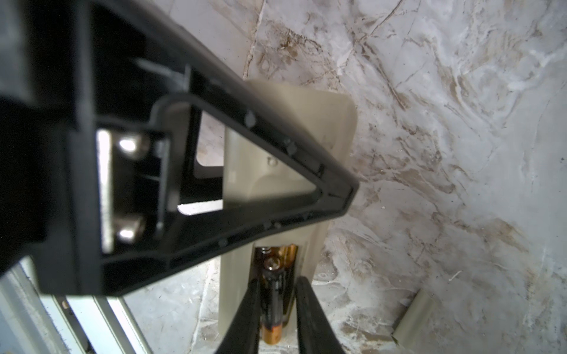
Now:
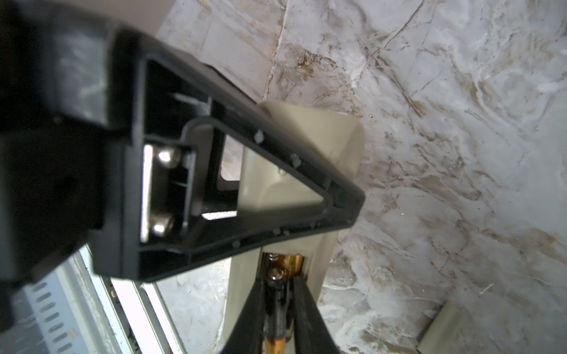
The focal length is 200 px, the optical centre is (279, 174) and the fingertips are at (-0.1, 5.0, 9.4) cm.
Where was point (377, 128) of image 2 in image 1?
[361, 119]
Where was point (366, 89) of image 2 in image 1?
[351, 77]
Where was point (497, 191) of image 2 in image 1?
[468, 184]
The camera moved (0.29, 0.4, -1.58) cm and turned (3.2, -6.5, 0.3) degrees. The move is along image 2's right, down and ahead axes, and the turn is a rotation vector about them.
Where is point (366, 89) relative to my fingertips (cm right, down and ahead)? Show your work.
In image 1: (351, 77)
Lens distortion: small
Corrected for the turn = (351, 77) rotated by (-3.2, 6.5, -0.3) degrees = (375, 86)
Disparity in x = 375 - 366 = 9 px, too small to triangulate
Depth by eye ~ 21.7 cm
Right of the camera ~ 9.5 cm
Down from the camera ~ -8.7 cm
Offset = (right, down, depth) - fingertips = (9.5, -8.7, 21.7) - (-0.1, 5.0, 9.4) = (9.6, -13.7, 12.3) cm
Is that point where the fingertips would close? no
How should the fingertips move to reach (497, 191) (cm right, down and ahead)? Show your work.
In image 1: (468, 184)
Lens distortion: small
Corrected for the turn = (468, 184) rotated by (-3.2, 6.5, -0.3) degrees = (518, 196)
Disparity in x = 518 - 497 = 21 px
Pixels from centre = 518 - 279 = 239 px
Depth = (focal length * move right - pixels from centre * move ahead) / disparity = (200 * 0.29 - 239 * (-1.58)) / 21 = (58 - (-377.62)) / 21 = 435.62 / 21 = 20.7 cm
Right of the camera ~ 22.7 cm
Down from the camera ~ 1.6 cm
Offset = (right, down, depth) - fingertips = (22.7, 1.6, 20.7) - (-0.1, 5.0, 9.4) = (22.8, -3.4, 11.3) cm
Is that point where the fingertips would close? no
